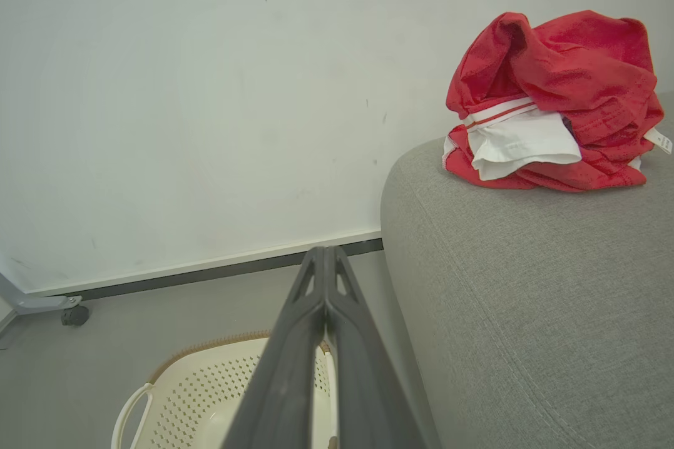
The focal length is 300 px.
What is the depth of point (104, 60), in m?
0.556
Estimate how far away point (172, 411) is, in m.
0.487
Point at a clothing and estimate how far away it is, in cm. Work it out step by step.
Position in the image: (552, 98)
Edges: (445, 101), (659, 101)
Apparent size = 659 - 445 = 214 px
Real size ~ 19.9 cm
Distance = focal length * real size / apparent size = 300 * 19.9 / 214 = 27.9 cm
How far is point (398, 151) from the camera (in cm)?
67.2
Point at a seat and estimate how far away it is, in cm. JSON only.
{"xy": [562, 286], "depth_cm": 23.1}
